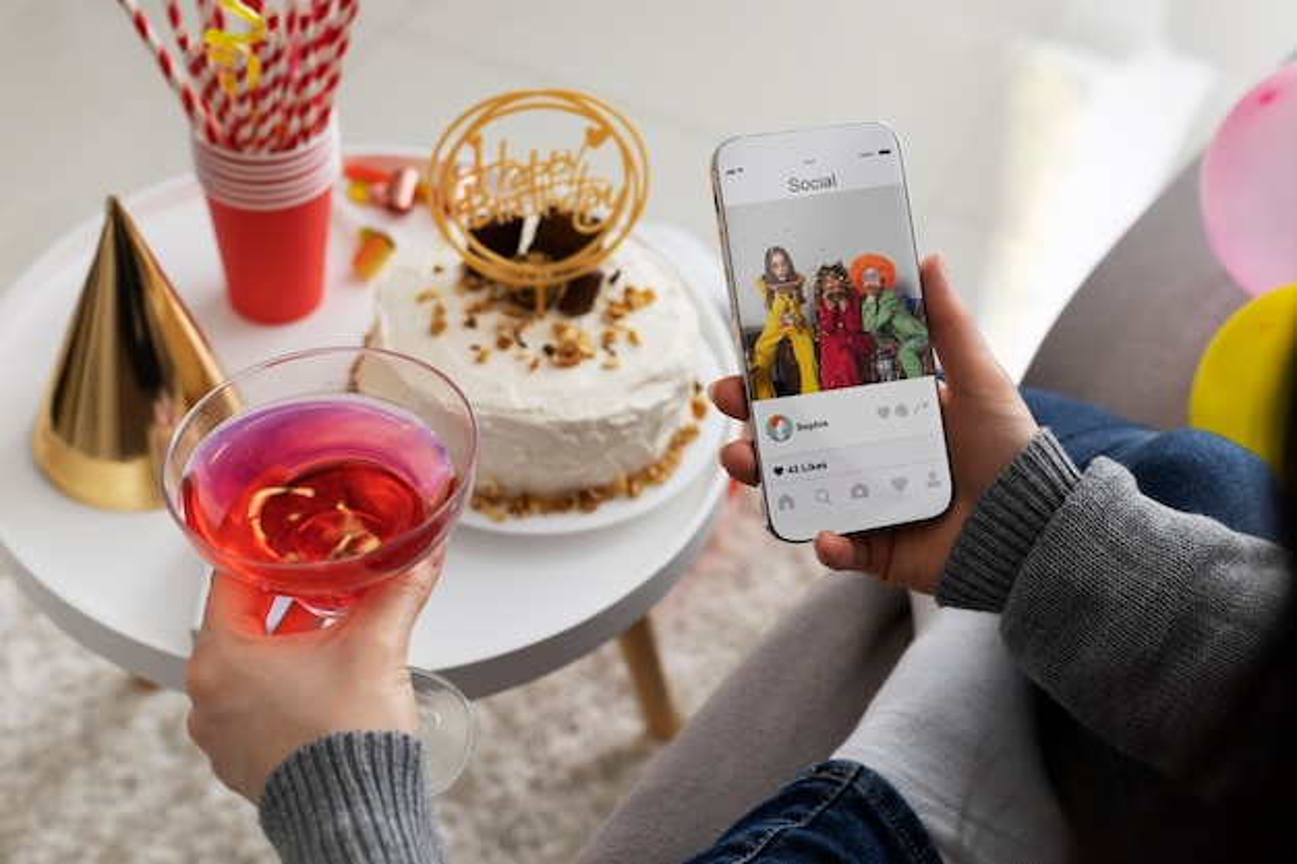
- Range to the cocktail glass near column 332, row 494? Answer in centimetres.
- About 81.8 centimetres
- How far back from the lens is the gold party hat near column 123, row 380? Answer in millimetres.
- About 977 millimetres
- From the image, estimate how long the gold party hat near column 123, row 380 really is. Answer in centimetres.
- About 13.2 centimetres
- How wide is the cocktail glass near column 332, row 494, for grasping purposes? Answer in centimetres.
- About 10.9 centimetres
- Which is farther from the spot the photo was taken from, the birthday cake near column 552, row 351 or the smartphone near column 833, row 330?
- The birthday cake
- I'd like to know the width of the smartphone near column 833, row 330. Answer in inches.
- About 2.9 inches
